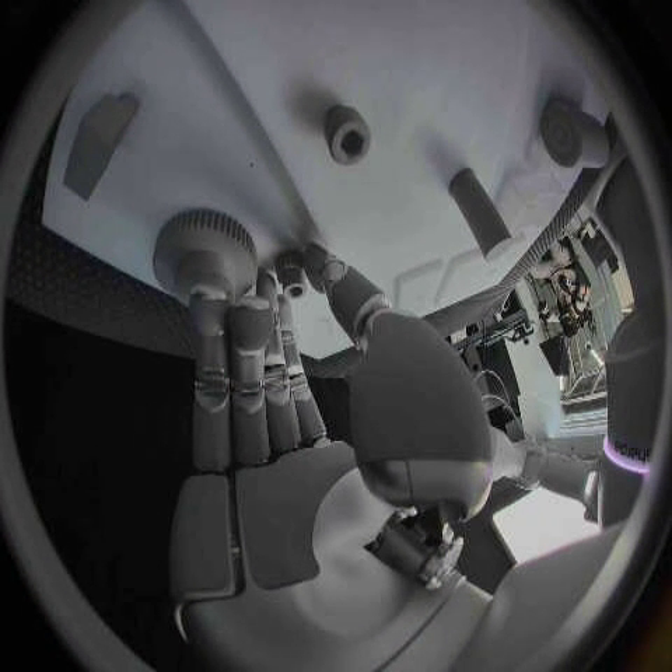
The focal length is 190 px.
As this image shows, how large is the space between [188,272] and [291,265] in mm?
60

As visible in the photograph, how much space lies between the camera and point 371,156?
0.061 meters

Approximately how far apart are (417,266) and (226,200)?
6.37 inches

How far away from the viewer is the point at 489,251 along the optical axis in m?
0.064

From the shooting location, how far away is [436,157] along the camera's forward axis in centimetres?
6.3

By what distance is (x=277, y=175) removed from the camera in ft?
0.231

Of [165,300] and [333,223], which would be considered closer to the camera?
[333,223]

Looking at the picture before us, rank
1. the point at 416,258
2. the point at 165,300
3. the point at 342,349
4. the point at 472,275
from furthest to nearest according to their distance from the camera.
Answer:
the point at 342,349 → the point at 472,275 → the point at 416,258 → the point at 165,300

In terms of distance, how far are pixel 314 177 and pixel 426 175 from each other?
0.054m

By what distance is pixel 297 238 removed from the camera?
107 mm

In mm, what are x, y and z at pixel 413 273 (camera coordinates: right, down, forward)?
(81, -48, 170)

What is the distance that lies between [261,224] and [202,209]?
0.032m

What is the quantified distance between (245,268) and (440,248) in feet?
0.512

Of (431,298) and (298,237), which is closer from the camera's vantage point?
(298,237)

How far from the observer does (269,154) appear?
2.40 inches

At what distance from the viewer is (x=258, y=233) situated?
0.310 ft

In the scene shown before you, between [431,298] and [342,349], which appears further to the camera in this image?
[342,349]

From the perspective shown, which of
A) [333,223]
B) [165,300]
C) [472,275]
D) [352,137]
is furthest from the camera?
[472,275]

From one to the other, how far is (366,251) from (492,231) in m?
0.075

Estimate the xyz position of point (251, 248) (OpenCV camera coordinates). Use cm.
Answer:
(-4.4, -3.9, 9.5)

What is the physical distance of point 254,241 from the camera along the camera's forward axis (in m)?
0.099

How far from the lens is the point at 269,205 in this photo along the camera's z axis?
3.24 inches

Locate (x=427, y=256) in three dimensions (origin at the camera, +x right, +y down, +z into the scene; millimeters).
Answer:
(89, -58, 154)
